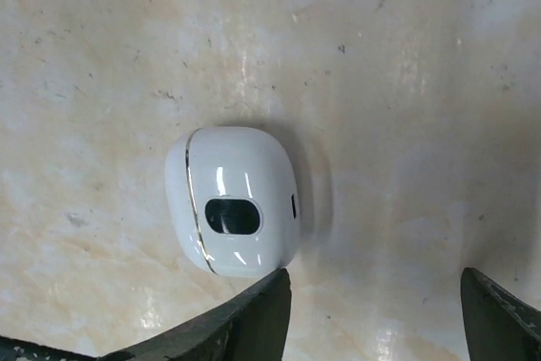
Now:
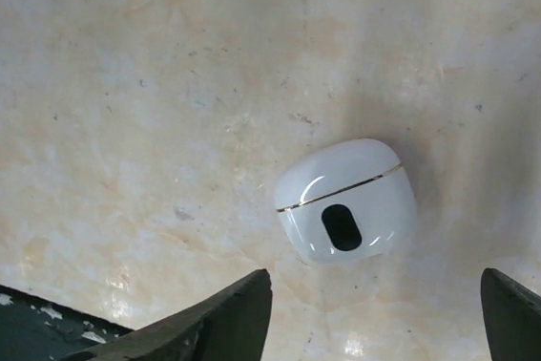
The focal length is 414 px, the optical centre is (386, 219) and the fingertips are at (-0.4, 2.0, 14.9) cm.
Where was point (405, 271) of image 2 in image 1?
[308, 252]
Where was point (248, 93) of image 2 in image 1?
[103, 75]
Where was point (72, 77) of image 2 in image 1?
out of view
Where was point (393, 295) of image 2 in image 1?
[303, 279]
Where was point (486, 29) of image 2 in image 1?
out of view
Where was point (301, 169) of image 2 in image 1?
[177, 153]
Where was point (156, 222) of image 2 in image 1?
[53, 233]
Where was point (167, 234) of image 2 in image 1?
[67, 244]
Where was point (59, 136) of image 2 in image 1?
out of view
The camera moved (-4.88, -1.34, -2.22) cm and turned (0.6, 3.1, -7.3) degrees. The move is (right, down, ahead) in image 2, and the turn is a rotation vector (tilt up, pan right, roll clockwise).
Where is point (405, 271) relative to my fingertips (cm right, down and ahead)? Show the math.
In image 1: (308, 252)
Lens distortion: small
With the camera's turn undone = (308, 252) rotated by (-0.6, -3.1, 7.3) degrees = (281, 245)
Shift in x = 281 - 405 = -124 px
Pixels from centre = 281 - 386 = -105 px
Depth = (focal length * move right - pixels from centre * move ahead) / shift = (414 * (-4.88) - (-105) * (-2.22)) / (-124) = (-2020.32 - 233.1) / (-124) = -2253.42 / (-124) = 18.2 cm
Right of the camera = (x - centre x) * depth / focal length = (405 - 386) * 18.2 / 414 = 0.8 cm
Down from the camera = (y - centre y) * depth / focal length = (271 - 219) * 18.2 / 414 = 2.3 cm
Offset = (right, down, depth) - fingertips = (0.8, 2.3, 18.2) - (-0.4, 2.0, 14.9) = (1.2, 0.3, 3.3) cm
Between the fingers? no
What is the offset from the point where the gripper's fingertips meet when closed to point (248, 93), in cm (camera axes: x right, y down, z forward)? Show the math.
In image 1: (103, 75)
Lens distortion: small
With the camera's turn undone = (103, 75) rotated by (-0.6, -3.1, 7.3) degrees = (92, 37)
Shift in x = 92 - 248 = -156 px
Pixels from centre = 92 - 386 = -294 px
Depth = (focal length * move right - pixels from centre * move ahead) / shift = (414 * (-4.88) - (-294) * (-2.22)) / (-156) = (-2020.32 - 652.68) / (-156) = -2673 / (-156) = 17.1 cm
Right of the camera = (x - centre x) * depth / focal length = (248 - 386) * 17.1 / 414 = -5.7 cm
Down from the camera = (y - centre y) * depth / focal length = (93 - 219) * 17.1 / 414 = -5.2 cm
Offset = (right, down, depth) - fingertips = (-5.7, -5.2, 17.1) - (-0.4, 2.0, 14.9) = (-5.3, -7.2, 2.2) cm
Between the fingers? no
